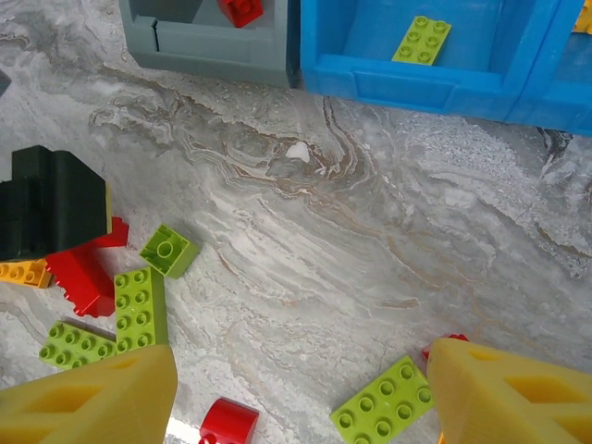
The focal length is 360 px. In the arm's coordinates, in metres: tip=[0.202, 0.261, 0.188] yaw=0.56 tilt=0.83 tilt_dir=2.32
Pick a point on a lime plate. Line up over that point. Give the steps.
Lime plate: at (384, 408)
Where the gripper would land: (351, 359)
Error right in the image ≈ 0.020 m
Error up in the image ≈ -0.029 m
Image right, in the arm's axes = (cos(yaw), sin(yaw)) = (cos(0.56), sin(0.56)) = (0.847, 0.531)
Image up, in the arm's axes = (-sin(yaw), cos(yaw)) = (-0.531, 0.847)
Move = error right * image right + error up * image up = 0.020 * (0.847, 0.531) + (-0.029) * (-0.531, 0.847) = (0.032, -0.014) m
Target = tip + move = (0.202, 0.261) + (0.032, -0.014) = (0.234, 0.247) m
Distance to move = sqrt(0.032^2 + (-0.014)^2) = 0.035 m
Lined up before moving (within 0.02 m)? 0.035 >= 0.02, so no
